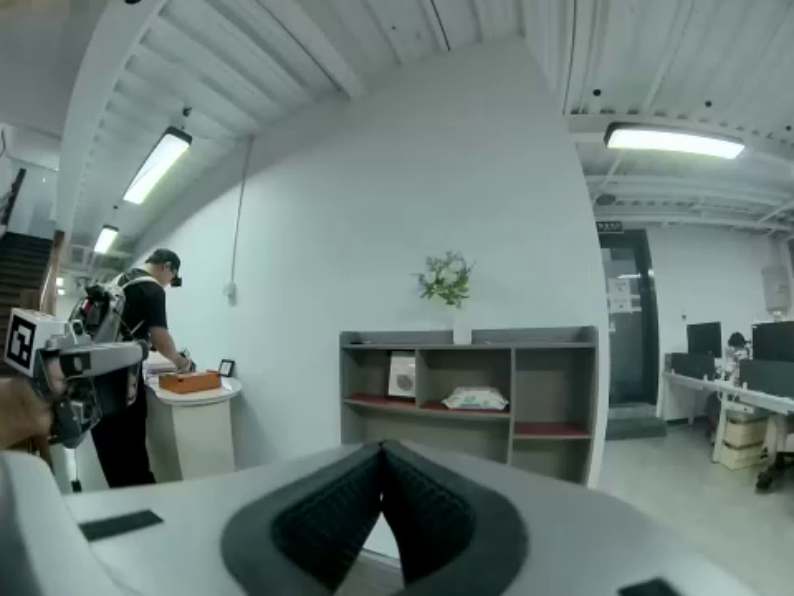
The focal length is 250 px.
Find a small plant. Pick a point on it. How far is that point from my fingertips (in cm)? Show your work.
Where the fingertips would meet: pixel (365, 433), depth ≈ 10.7 cm
Small plant: pixel (445, 280), depth ≈ 78.6 cm
Forward = object depth − fingertip depth = 78.6 − 10.7 = 67.9 cm
Right of the fingertips ≈ 21.6 cm
Down from the fingertips ≈ -16.6 cm
Straight-line distance = √(forward² + right² + down²) = √(67.9² + 21.6² + (-16.6)²) = 73.2 cm
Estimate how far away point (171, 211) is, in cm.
233.9
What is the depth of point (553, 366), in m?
0.75
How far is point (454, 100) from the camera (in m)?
0.98
